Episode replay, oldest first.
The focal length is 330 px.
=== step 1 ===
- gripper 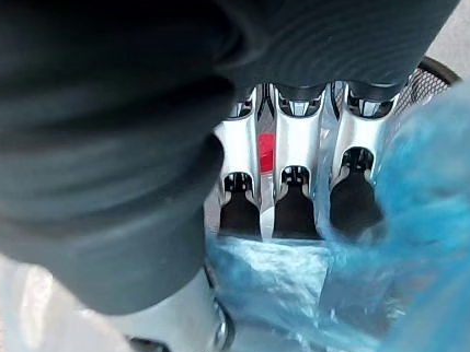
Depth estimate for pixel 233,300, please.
Maybe 11.9 centimetres.
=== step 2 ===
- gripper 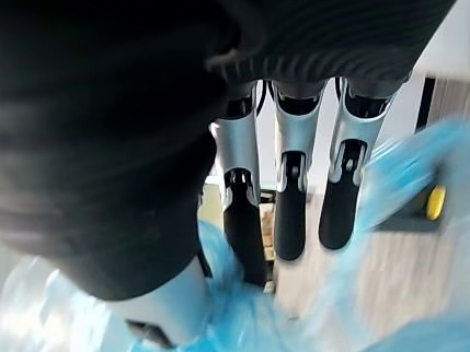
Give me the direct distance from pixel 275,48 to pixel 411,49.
That's roughly 3.3 centimetres.
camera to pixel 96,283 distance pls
Around 6.7 centimetres.
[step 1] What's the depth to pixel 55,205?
5.8 centimetres.
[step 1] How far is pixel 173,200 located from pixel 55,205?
I get 1.9 centimetres.
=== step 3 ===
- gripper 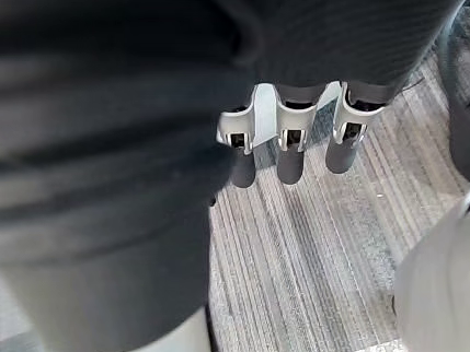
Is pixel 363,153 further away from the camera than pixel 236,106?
yes
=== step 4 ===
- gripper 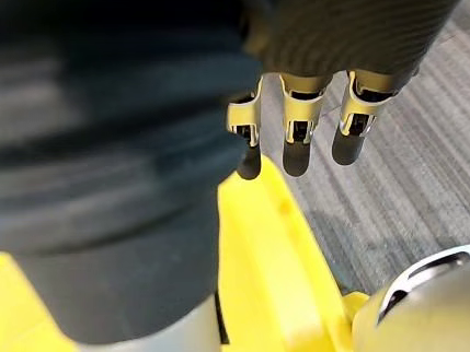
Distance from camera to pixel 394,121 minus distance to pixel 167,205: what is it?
Looks like 56.9 centimetres.
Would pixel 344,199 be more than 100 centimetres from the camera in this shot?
no
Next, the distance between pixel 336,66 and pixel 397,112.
I get 62.2 centimetres.
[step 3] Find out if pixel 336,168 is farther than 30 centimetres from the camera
no
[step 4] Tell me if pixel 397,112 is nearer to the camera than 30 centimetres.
no
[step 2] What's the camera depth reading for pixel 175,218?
About 6.5 centimetres.
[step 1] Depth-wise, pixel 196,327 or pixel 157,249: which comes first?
Pixel 157,249.
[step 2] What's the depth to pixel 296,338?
It's about 11.9 centimetres away.
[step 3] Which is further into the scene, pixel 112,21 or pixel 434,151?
The farther one is pixel 434,151.
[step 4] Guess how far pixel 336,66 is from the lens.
I'd estimate 8.7 centimetres.
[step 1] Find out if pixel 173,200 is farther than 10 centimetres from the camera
no
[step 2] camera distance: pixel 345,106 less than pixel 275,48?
no
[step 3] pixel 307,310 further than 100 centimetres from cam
no
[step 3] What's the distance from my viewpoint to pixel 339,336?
Depth: 54.3 centimetres.
